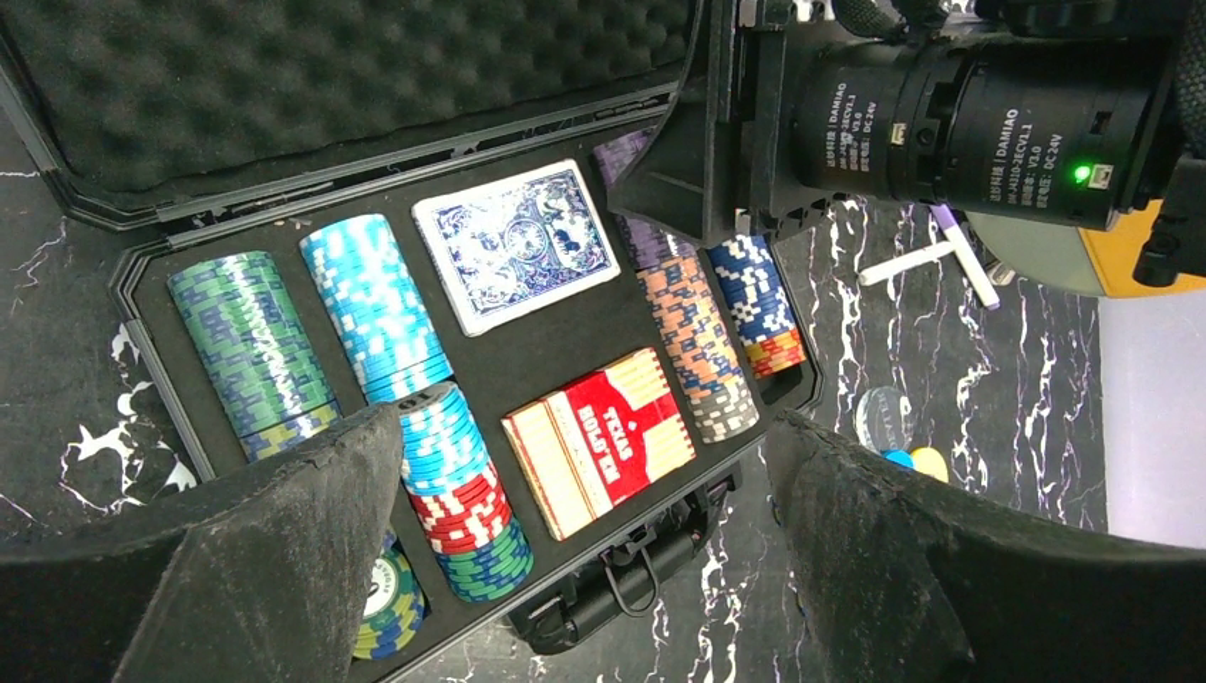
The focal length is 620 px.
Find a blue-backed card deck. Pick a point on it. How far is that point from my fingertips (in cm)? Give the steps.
Where the fingertips would meet: pixel (582, 420), depth ≈ 14.9 cm
Blue-backed card deck: pixel (512, 231), depth ≈ 30.1 cm
Forward = object depth − fingertip depth = 30.1 − 14.9 = 15.2 cm
Right of the fingertips ≈ -3.6 cm
Down from the fingertips ≈ -7.4 cm
Total distance = √(forward² + right² + down²) = √(15.2² + (-3.6)² + (-7.4)²) = 17.3 cm
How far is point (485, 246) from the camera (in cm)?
29.4
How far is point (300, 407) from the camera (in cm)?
24.5
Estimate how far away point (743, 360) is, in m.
0.364
